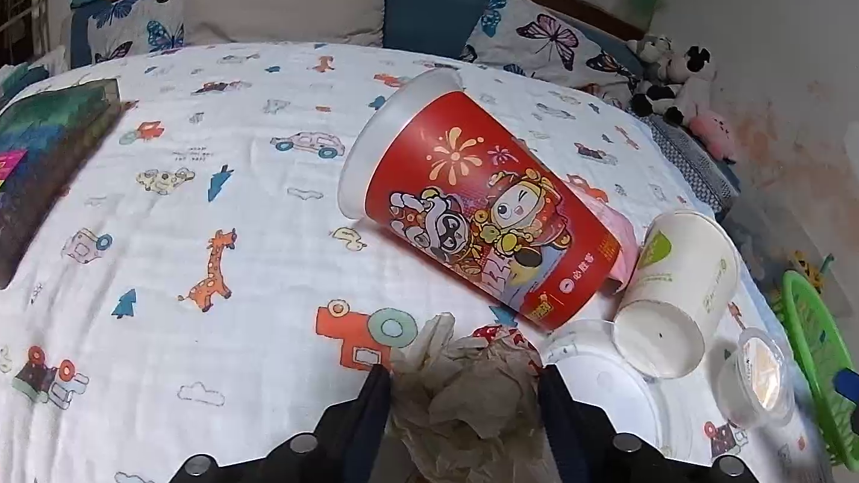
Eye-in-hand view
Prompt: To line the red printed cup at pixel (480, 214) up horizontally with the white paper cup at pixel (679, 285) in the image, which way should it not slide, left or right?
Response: left

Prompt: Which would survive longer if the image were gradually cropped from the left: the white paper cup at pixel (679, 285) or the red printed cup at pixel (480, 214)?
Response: the white paper cup

